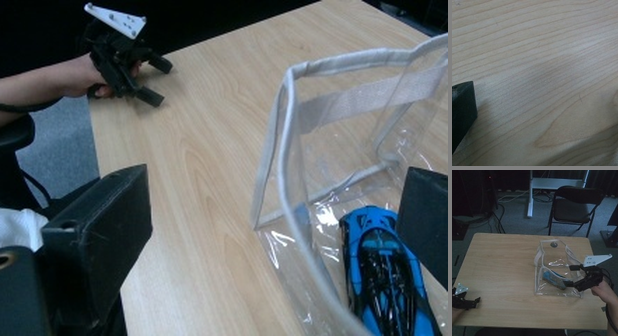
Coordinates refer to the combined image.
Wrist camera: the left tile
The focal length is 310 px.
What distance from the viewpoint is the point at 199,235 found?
1.156 feet

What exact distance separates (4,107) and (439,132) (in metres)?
0.634

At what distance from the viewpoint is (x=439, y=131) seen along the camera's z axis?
1.267ft

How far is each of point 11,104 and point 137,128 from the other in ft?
0.655

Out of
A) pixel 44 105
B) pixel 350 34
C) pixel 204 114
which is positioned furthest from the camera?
pixel 350 34

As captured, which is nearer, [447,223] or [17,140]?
[447,223]

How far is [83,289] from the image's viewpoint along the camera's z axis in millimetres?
65

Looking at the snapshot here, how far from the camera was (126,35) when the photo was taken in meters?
0.459

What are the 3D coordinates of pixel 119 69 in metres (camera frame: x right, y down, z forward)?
(-0.160, -0.153, 0.480)

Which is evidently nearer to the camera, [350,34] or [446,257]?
[446,257]

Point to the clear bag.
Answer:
(367,132)

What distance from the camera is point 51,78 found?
50.0 cm

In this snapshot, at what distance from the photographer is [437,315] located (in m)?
0.259

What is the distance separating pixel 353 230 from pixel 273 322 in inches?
4.69

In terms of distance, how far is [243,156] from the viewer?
417 millimetres

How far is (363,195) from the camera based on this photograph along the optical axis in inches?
13.66

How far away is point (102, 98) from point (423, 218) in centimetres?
56.6

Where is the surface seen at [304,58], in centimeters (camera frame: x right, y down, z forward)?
(14.7, -20.0, 54.3)
